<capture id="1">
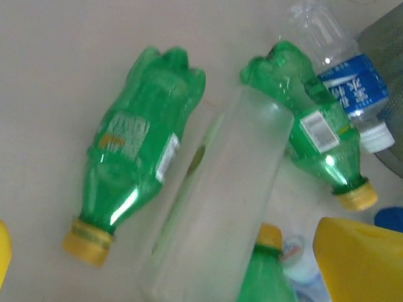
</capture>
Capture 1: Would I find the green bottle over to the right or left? left
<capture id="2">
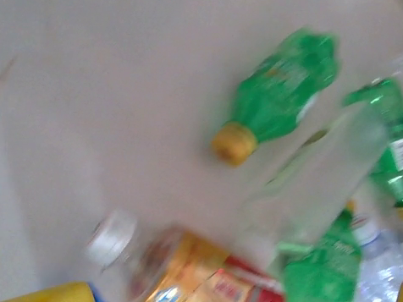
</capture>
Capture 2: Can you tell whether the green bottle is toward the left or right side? right
